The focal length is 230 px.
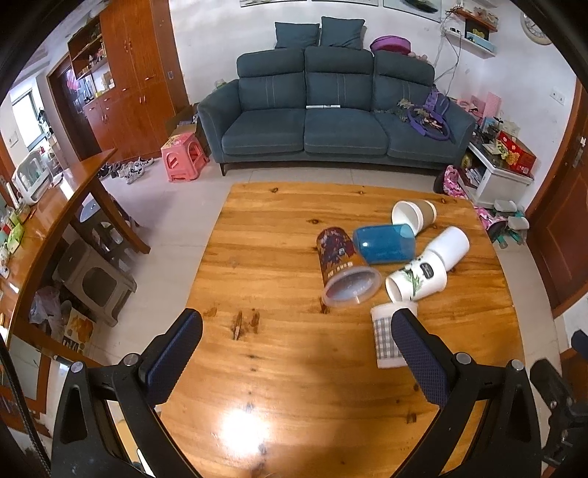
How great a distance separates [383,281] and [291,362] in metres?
0.198

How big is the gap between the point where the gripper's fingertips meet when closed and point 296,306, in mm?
216

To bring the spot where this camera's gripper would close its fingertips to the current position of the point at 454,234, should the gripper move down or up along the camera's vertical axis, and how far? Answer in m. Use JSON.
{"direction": "up", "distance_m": 0.056}

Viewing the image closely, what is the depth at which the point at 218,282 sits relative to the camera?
369 millimetres

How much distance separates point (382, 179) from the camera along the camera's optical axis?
146.9cm

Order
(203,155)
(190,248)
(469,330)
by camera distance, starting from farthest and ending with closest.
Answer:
1. (203,155)
2. (190,248)
3. (469,330)

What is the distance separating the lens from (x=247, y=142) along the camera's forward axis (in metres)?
1.369

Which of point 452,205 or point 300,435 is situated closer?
point 300,435

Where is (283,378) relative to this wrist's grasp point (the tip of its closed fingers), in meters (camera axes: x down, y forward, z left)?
(0.145, 0.141, 0.016)

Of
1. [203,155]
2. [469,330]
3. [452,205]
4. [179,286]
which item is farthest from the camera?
[203,155]

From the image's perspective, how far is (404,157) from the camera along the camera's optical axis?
1315mm

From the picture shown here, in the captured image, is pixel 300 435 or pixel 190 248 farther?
pixel 190 248

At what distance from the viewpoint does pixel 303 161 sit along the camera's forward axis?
1.643 meters

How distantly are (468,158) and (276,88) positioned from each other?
171.9cm

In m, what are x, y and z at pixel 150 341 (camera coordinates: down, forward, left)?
(0.485, 0.909, 0.739)

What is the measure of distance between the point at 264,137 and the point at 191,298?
1.283 metres

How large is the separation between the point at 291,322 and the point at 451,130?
1780mm

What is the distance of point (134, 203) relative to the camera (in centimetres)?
158.8

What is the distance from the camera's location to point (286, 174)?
1569 mm

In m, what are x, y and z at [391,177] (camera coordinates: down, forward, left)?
(-0.501, 1.485, -0.702)

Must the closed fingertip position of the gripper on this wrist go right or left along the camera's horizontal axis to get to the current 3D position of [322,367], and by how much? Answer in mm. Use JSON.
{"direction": "right", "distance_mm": 38}

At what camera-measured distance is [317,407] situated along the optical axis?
24.4cm

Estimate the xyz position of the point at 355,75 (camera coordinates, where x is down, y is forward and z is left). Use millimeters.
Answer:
(-1386, 1395, -494)

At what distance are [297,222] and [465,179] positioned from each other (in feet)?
5.591

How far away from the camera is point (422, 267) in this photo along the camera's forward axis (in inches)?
11.71

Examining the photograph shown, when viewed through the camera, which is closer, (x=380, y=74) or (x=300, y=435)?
(x=300, y=435)

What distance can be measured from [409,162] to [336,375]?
1.519 metres
